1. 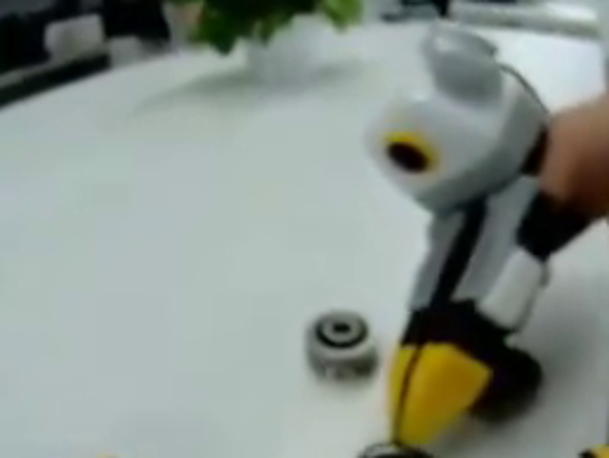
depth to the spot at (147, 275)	37.3 cm
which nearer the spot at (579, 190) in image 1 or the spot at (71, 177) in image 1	the spot at (579, 190) in image 1
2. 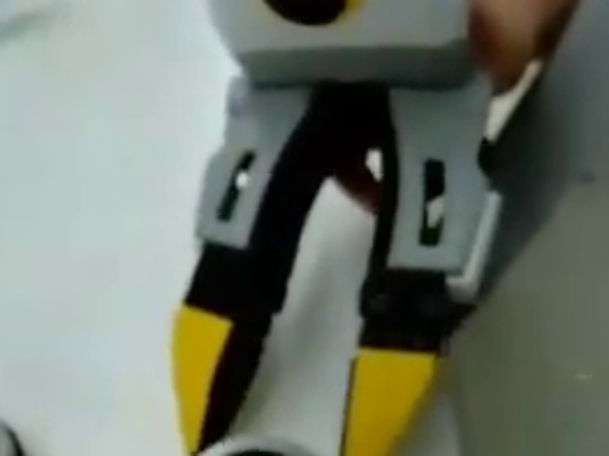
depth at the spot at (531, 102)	20.4 cm
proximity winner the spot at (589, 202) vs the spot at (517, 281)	the spot at (589, 202)
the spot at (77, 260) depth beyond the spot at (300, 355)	3.6 cm
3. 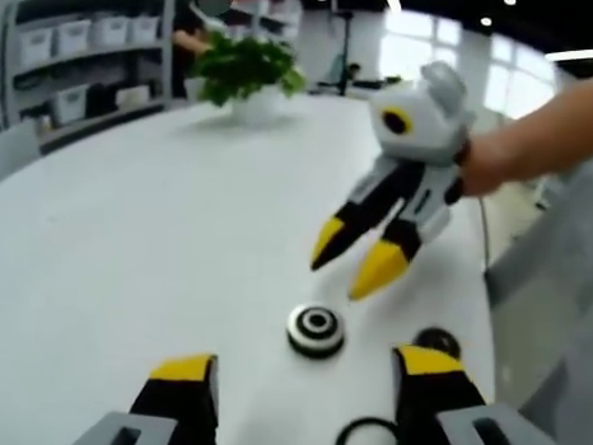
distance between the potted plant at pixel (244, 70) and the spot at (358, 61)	456.5 cm
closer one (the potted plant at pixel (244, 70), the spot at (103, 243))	the spot at (103, 243)
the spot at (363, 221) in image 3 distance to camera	22.7 cm
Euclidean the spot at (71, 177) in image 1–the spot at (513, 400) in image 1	53.0 cm
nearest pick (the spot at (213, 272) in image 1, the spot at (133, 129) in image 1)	the spot at (213, 272) in image 1
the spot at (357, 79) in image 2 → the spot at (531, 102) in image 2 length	10.1 cm
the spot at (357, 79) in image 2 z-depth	15.4 cm
